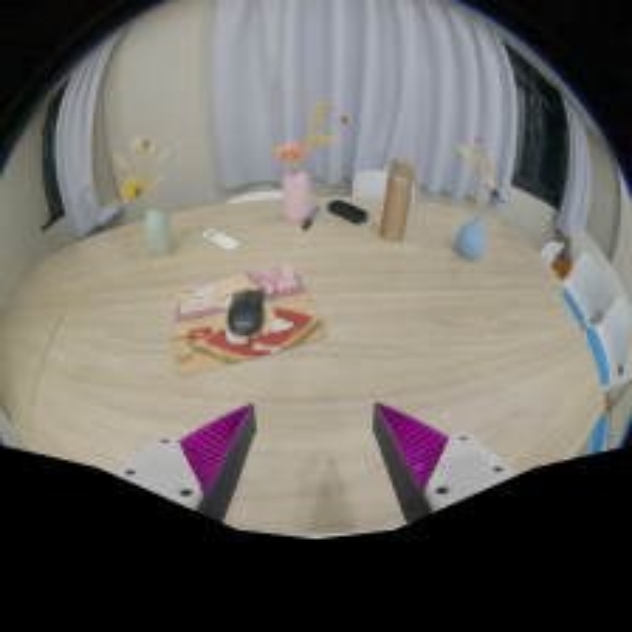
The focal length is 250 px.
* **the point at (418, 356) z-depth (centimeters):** 37
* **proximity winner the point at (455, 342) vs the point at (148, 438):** point at (148, 438)
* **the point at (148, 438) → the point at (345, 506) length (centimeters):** 29
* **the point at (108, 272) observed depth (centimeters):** 53
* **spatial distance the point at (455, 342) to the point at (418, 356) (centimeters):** 9
